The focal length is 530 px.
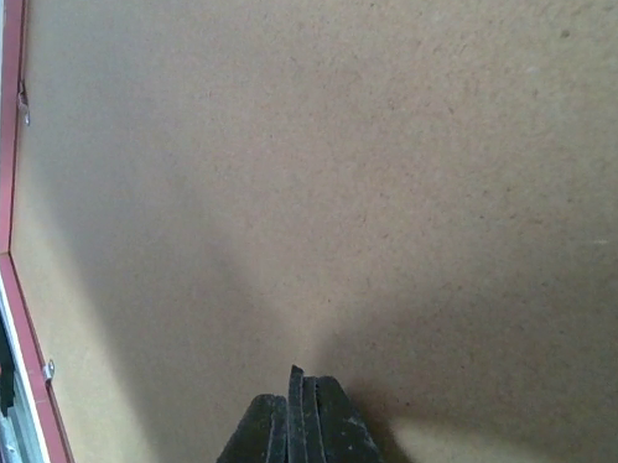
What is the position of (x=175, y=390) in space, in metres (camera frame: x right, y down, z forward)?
(-0.041, 0.049, 0.160)

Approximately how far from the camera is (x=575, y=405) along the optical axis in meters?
0.07

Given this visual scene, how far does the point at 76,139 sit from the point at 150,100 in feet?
0.25

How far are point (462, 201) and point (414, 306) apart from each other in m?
0.02

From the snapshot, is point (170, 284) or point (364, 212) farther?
point (170, 284)

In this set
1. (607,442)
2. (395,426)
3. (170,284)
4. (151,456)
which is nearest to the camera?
(607,442)

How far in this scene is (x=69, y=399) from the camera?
0.27m

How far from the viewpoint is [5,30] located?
0.848ft

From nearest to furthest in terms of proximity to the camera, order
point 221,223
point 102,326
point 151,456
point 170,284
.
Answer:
point 221,223 → point 170,284 → point 151,456 → point 102,326

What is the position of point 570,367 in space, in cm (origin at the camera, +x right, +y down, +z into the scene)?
(3.2, 1.7, 6.6)

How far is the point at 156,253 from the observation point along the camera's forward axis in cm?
16.1

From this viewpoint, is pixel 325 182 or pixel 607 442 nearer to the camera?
pixel 607 442

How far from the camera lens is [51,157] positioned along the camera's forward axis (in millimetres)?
246

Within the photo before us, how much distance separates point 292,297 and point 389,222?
0.03m

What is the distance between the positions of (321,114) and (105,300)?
5.68 inches

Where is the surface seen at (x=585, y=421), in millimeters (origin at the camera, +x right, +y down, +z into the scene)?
(33, 23, 65)

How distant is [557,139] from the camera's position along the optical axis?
65mm

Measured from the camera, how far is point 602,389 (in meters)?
0.06

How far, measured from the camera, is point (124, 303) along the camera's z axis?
0.19 m

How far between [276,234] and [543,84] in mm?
60

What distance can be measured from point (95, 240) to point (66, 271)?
5.4 centimetres

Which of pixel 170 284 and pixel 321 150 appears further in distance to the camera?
pixel 170 284

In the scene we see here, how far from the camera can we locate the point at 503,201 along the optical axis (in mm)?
71
